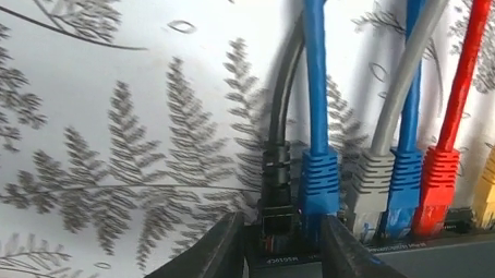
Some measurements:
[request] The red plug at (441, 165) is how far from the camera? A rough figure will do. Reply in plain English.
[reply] Along the camera's viewing axis, the red plug at (441, 165) is 16 centimeters out.
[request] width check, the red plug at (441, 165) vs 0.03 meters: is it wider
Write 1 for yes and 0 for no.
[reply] 0
